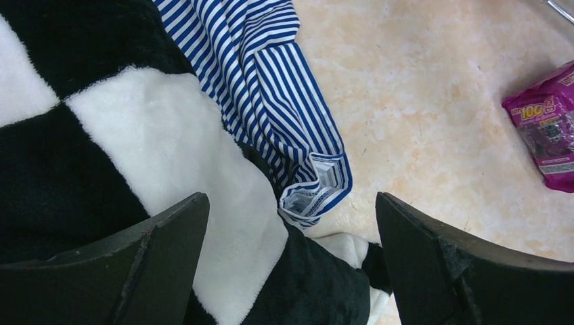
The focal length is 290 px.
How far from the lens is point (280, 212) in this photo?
272 millimetres

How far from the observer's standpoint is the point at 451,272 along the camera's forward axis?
80mm

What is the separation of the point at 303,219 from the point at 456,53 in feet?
1.09

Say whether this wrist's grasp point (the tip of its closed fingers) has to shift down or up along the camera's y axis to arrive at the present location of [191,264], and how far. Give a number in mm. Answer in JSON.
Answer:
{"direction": "down", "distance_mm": 24}

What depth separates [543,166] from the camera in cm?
39.9

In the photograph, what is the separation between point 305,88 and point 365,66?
0.11 m

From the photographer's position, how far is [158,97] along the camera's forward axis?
16.8 cm

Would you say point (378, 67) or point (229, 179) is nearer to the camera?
point (229, 179)

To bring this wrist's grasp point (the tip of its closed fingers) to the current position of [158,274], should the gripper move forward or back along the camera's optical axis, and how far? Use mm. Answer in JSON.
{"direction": "back", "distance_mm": 56}

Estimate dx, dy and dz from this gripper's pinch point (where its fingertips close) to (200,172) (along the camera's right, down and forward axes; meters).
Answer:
(-0.051, -0.014, 0.014)

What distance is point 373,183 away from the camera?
36.3 cm

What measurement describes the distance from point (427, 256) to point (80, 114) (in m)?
0.17

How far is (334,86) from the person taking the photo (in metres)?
0.37

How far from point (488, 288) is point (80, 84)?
18.8cm

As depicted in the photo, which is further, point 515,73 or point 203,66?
point 515,73

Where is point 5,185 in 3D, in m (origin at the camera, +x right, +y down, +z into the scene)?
(-0.126, 0.010, 0.127)

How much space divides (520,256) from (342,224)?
11.06 inches

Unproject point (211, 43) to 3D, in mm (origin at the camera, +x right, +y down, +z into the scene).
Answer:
(-85, -126, 308)

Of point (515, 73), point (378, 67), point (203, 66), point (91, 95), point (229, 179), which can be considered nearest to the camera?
point (91, 95)

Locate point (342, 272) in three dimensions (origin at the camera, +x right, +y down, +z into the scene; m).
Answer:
(0.044, 0.097, 0.258)

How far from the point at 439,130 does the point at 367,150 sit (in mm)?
110

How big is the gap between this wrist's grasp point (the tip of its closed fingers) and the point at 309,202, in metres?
0.12

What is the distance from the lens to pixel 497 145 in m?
0.41

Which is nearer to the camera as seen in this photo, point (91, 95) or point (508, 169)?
point (91, 95)

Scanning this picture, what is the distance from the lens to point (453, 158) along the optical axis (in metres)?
0.39

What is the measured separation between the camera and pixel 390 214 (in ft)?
0.42

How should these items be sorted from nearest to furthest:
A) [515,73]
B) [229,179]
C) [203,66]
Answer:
[229,179]
[203,66]
[515,73]
